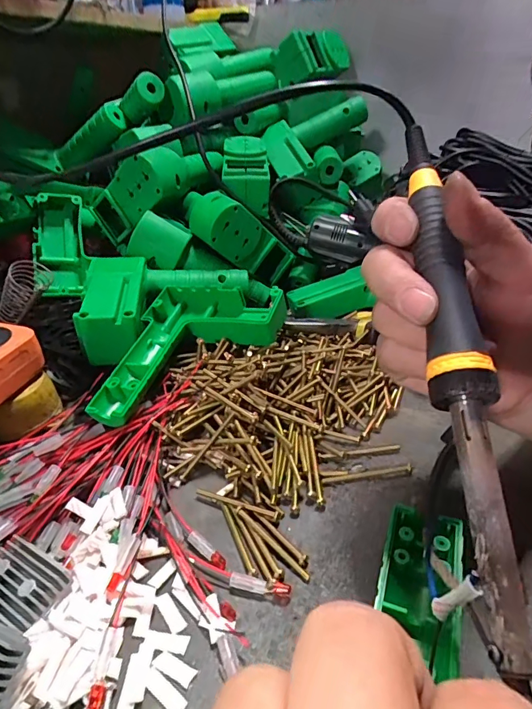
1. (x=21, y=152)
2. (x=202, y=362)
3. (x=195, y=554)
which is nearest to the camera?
(x=195, y=554)

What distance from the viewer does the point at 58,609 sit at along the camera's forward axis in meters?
0.205

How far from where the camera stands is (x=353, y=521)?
0.248m

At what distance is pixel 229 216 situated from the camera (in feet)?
1.358

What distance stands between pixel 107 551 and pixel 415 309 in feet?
0.662

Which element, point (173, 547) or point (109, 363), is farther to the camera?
point (109, 363)

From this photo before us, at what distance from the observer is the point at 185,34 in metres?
0.631

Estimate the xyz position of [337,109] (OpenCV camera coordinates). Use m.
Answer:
(0.095, -0.324, 0.566)

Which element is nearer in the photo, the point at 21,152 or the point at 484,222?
the point at 484,222

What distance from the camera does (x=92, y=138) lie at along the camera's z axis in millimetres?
510

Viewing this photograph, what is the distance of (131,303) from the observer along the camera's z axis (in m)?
0.358

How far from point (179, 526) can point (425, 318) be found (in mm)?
180

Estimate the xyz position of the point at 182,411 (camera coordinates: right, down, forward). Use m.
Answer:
(-0.061, 0.042, 0.313)

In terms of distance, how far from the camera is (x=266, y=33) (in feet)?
2.108

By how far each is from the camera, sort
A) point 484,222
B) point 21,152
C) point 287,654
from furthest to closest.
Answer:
point 21,152 → point 287,654 → point 484,222

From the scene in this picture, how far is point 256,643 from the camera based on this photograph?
201 mm

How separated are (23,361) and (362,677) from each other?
0.303 meters

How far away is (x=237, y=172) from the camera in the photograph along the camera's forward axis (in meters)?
0.448

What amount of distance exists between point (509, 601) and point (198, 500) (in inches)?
7.21

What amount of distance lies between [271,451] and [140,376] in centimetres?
11.9

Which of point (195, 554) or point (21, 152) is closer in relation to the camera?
point (195, 554)

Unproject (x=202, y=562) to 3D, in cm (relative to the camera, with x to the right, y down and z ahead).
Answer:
(-3.4, 11.2, 23.1)

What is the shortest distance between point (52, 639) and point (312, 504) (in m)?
0.147
